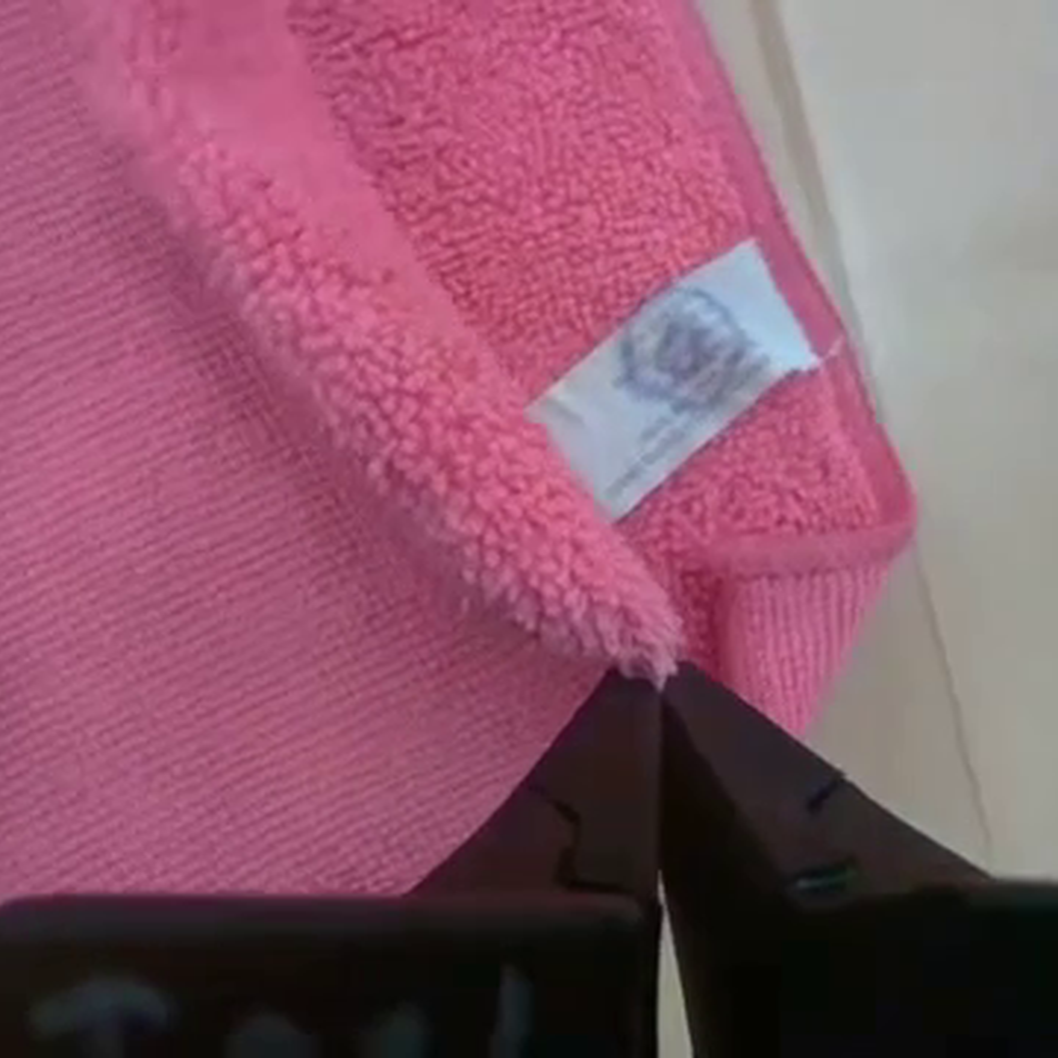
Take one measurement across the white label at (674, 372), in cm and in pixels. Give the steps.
True span ≈ 1.9 cm
Endpoints: (632, 319), (722, 432)
Span in pixels = √((722 − 632)² + (432 − 319)²) = 144 px
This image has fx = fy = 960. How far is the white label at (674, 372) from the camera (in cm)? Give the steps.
Depth = focal length × true span ÷ span in pixels = 960 × 1.9 ÷ 144 = 12.7 cm
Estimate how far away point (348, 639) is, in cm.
12.7
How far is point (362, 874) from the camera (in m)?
0.125
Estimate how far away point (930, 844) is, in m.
0.066
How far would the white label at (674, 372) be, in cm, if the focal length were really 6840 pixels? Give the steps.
Depth = focal length × true span ÷ span in pixels = 6840 × 1.9 ÷ 144 = 90.2 cm
